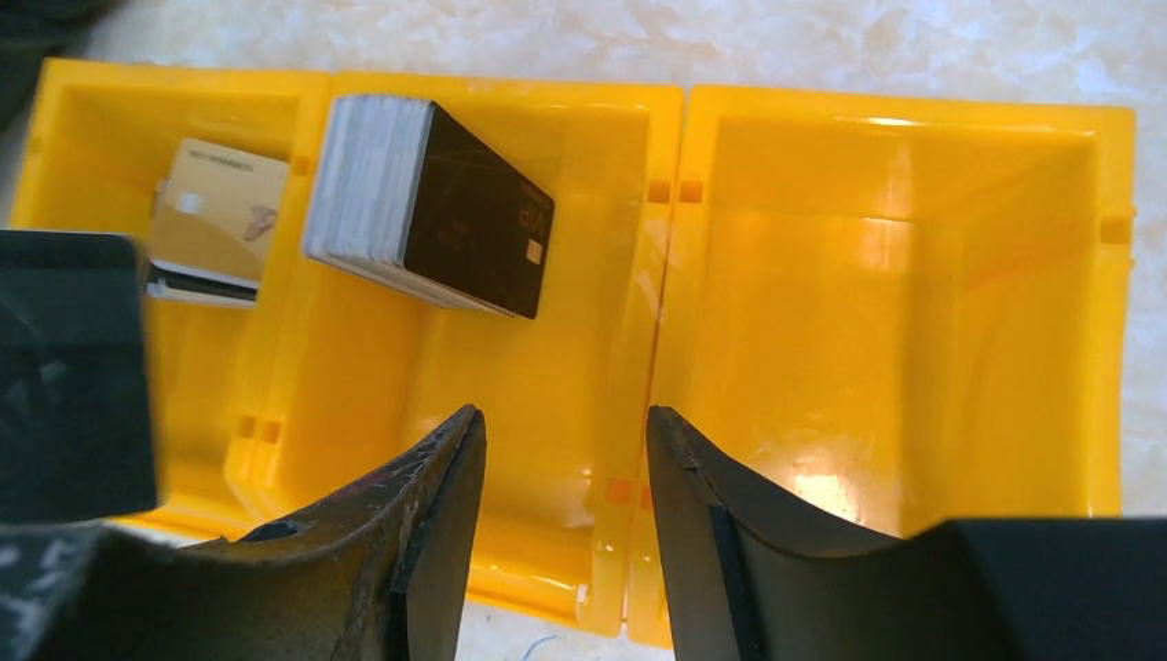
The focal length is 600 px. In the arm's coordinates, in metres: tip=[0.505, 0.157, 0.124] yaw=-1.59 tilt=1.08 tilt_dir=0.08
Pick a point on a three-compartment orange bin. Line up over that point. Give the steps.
Three-compartment orange bin: at (881, 303)
Where the gripper would land: (615, 431)
Gap right in the image: about 0.106 m
Gap up in the image: about 0.050 m
Image right, in the arm's axes = (cos(yaw), sin(yaw)) = (cos(-1.59), sin(-1.59)) = (-0.019, -1.000)
Image up, in the arm's axes = (-sin(yaw), cos(yaw)) = (1.000, -0.019)
Move = gap right * image right + gap up * image up = 0.106 * (-0.019, -1.000) + 0.050 * (1.000, -0.019) = (0.048, -0.107) m
Goal = tip + move = (0.505, 0.157) + (0.048, -0.107) = (0.553, 0.050) m
Length of the move = sqrt(0.048^2 + (-0.107)^2) = 0.117 m
Lined up to begin with (within 0.02 m)? 0.117 >= 0.02, so no
